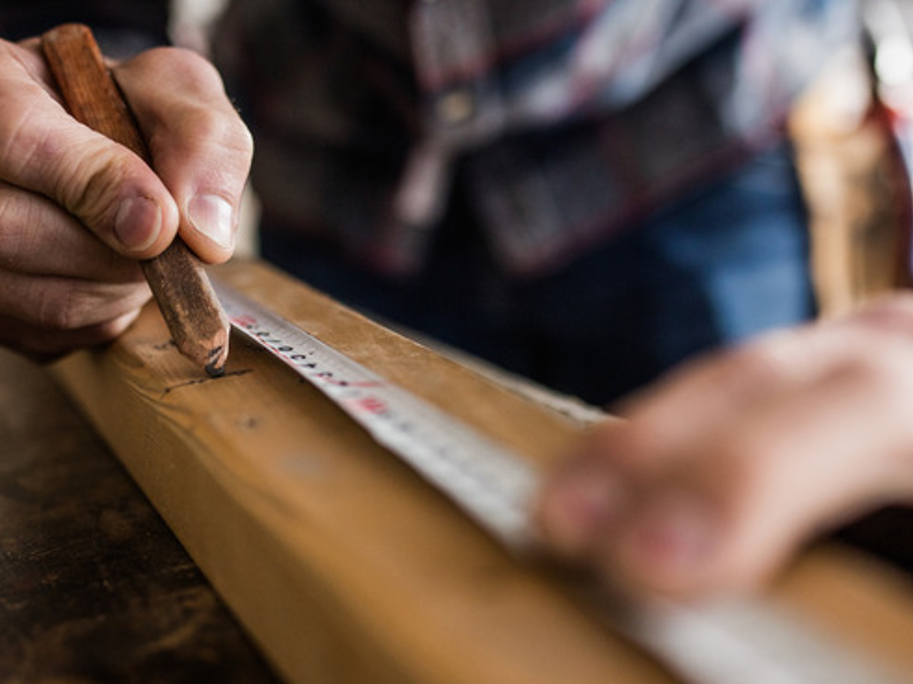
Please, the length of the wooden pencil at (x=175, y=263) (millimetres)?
Roughly 95 mm.
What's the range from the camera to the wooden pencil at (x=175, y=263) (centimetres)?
Roughly 33.1 cm.
